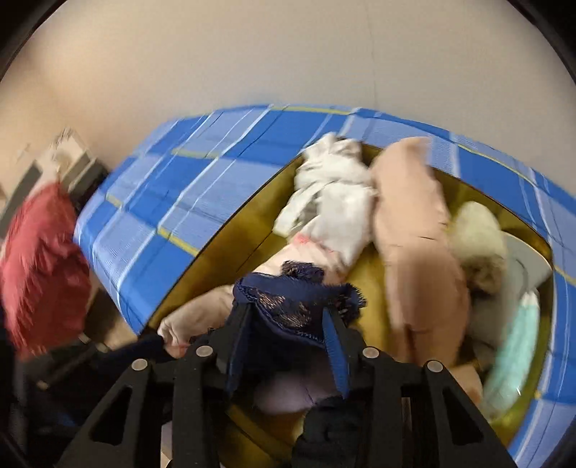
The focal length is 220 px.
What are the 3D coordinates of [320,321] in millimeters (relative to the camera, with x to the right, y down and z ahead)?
(18, 38, 110)

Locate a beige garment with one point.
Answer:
[418, 245]

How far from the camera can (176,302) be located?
7.26 inches

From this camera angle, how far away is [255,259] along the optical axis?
235 millimetres

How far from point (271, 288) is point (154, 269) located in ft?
0.727

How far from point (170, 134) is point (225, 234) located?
522 mm

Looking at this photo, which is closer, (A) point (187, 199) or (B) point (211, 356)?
(B) point (211, 356)

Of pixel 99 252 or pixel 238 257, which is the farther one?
pixel 99 252

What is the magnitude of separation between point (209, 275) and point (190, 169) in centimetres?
25.9

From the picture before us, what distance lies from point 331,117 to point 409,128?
139 millimetres

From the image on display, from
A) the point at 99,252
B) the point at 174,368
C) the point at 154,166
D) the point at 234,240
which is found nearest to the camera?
the point at 174,368

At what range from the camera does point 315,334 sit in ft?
0.355

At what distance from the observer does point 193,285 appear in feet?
0.642

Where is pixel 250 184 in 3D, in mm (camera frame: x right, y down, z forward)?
(-49, -90, 297)

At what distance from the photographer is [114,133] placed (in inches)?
34.02

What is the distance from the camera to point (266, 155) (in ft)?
1.069

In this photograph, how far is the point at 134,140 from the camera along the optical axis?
2.733 ft

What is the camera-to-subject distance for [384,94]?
290 mm

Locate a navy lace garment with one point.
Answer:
[294,306]
